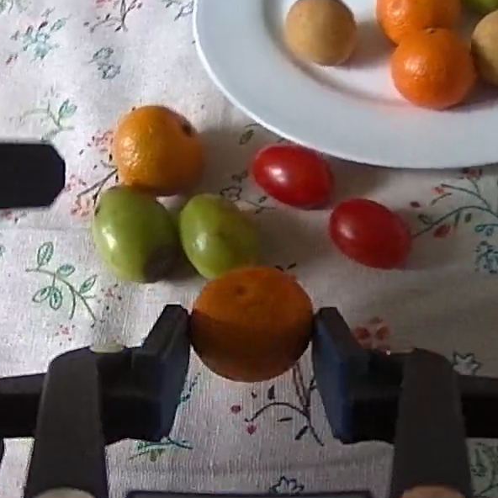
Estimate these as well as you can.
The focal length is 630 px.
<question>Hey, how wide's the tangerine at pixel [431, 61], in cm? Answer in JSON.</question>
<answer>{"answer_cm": 2.9}</answer>
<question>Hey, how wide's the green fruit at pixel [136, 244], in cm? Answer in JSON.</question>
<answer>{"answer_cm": 2.9}</answer>
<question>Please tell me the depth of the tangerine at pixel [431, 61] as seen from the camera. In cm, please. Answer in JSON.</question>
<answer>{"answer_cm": 20.1}</answer>
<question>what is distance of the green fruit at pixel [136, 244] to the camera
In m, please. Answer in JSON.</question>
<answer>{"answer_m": 0.200}</answer>
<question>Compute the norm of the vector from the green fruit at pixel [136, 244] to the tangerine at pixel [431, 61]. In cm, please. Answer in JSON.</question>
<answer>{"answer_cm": 11.4}</answer>
